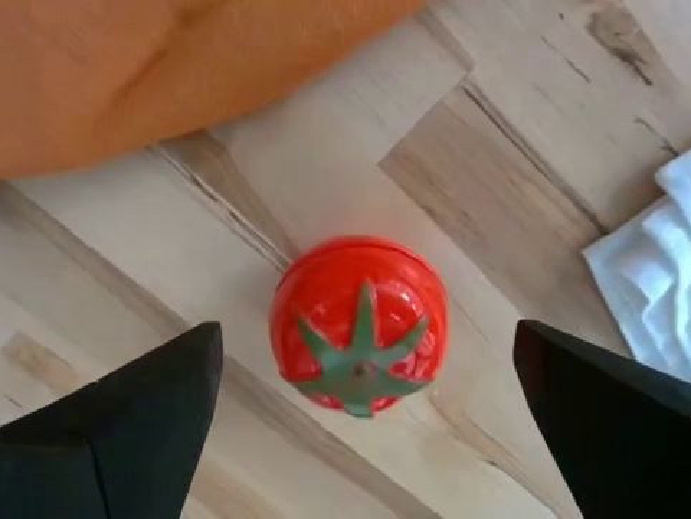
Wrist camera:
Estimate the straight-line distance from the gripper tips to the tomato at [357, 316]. 1.3cm
